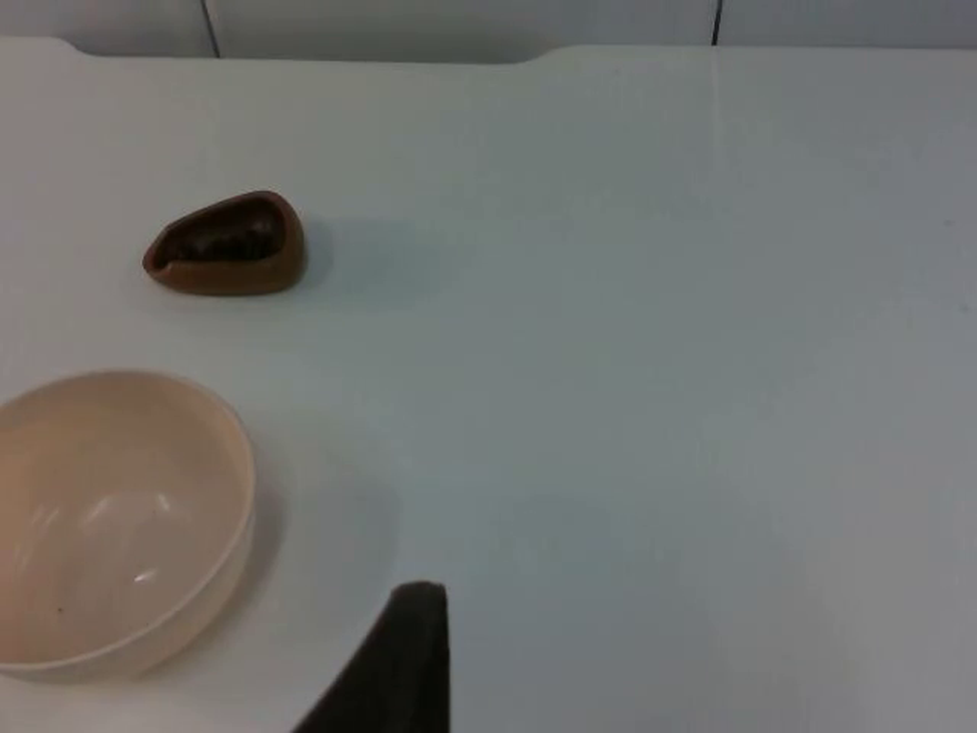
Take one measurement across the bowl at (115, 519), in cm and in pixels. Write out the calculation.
Physical span ≈ 13.8 cm
Edges: (128, 371), (128, 674)
Span in the image = 674 − 371 = 303 px
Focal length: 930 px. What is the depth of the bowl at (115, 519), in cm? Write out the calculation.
Depth = focal length × physical span ÷ span in the image = 930 × 13.8 ÷ 303 = 42.4 cm
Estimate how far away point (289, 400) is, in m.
0.51
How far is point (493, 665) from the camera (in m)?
0.41
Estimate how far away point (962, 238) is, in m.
0.57
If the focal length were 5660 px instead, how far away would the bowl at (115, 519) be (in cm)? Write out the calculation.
Depth = focal length × physical span ÷ span in the image = 5660 × 13.8 ÷ 303 = 257.8 cm
